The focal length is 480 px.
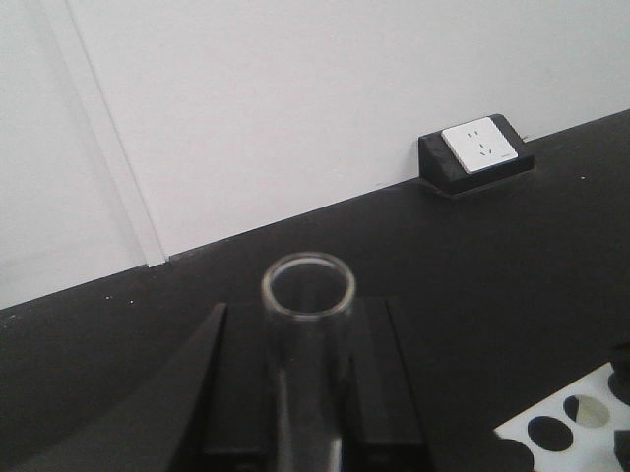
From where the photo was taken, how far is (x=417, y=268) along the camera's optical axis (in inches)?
22.76

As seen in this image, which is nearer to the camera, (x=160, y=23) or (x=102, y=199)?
(x=160, y=23)

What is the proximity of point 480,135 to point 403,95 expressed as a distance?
13.8 cm

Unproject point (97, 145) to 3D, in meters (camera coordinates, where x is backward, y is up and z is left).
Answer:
(-0.608, 0.089, 0.256)

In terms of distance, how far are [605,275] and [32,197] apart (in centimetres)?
66.6

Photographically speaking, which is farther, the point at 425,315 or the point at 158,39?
the point at 158,39

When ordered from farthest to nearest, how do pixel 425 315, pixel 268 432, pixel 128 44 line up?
1. pixel 128 44
2. pixel 425 315
3. pixel 268 432

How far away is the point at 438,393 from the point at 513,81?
2.614 ft

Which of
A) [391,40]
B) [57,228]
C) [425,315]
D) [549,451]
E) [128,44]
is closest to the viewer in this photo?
[549,451]

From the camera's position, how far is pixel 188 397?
7.8 centimetres

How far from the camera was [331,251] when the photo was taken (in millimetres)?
641

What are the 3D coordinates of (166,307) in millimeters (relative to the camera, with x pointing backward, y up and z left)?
(-595, -111, 166)

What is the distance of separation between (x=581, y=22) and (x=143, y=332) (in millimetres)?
791

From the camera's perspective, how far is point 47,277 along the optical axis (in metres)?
0.656

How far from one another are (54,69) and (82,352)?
324 mm

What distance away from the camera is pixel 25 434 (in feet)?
1.500

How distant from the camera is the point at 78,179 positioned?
0.618 meters

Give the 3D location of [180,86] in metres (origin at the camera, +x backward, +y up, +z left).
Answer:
(-0.613, 0.165, 0.154)

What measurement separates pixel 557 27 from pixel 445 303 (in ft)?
1.701

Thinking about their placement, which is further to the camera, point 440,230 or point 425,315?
point 440,230

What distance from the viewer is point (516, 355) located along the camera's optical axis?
0.442 m

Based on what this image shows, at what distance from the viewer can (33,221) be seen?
621 millimetres

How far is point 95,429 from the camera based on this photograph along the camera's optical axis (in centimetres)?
7.2
